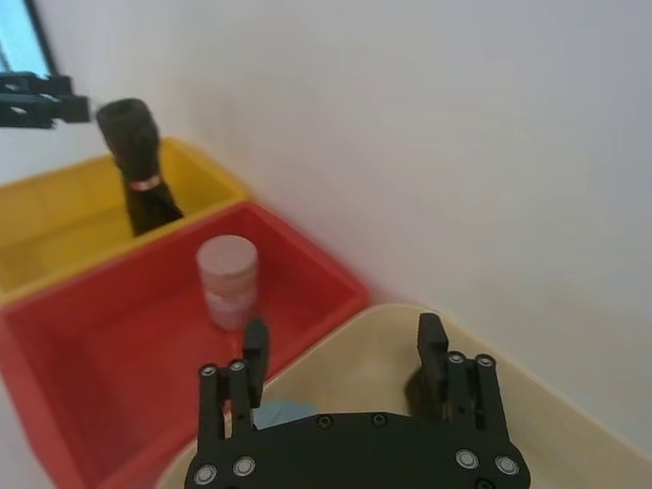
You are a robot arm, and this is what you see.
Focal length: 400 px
<question>The length of the pink-lidded jar near <227, 259> is what? Use a full sentence.</question>
<answer>Taking its longest dimension, the pink-lidded jar near <227, 259> measures about 9 cm.</answer>
<question>6 cm wide hole, the pink-lidded jar near <227, 259> pass or not
True or false?</question>
<answer>True</answer>
<question>Work out how far the pink-lidded jar near <227, 259> is from the camera's viewpoint. Use a full sentence.</question>
<answer>The pink-lidded jar near <227, 259> sits 33 cm from the camera.</answer>
